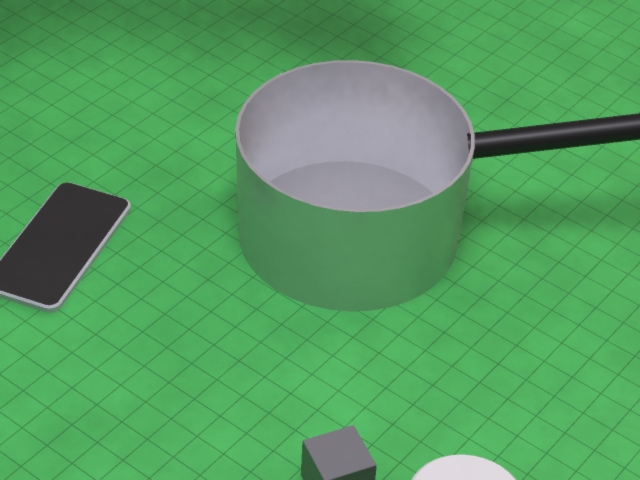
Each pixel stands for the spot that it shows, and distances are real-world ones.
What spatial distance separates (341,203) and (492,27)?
0.327 metres

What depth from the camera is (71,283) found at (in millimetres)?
1344

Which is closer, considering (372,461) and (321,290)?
(372,461)

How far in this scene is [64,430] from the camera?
1237 mm

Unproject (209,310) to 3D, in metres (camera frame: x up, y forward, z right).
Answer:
(-0.059, 1.339, -0.092)

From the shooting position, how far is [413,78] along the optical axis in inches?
55.14

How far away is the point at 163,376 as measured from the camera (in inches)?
50.49

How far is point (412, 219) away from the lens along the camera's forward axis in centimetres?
128.5

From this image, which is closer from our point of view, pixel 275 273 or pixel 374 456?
pixel 374 456

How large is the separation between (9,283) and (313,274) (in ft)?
0.838

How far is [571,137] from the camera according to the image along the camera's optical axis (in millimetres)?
1330

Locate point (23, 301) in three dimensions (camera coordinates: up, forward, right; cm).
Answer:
(-5.1, 132.9, -24.6)

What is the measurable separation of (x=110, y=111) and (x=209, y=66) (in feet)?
0.388

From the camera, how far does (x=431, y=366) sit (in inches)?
51.28

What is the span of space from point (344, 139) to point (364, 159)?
0.029 m

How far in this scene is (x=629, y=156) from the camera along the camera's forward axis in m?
1.510

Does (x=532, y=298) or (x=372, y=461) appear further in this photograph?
(x=532, y=298)
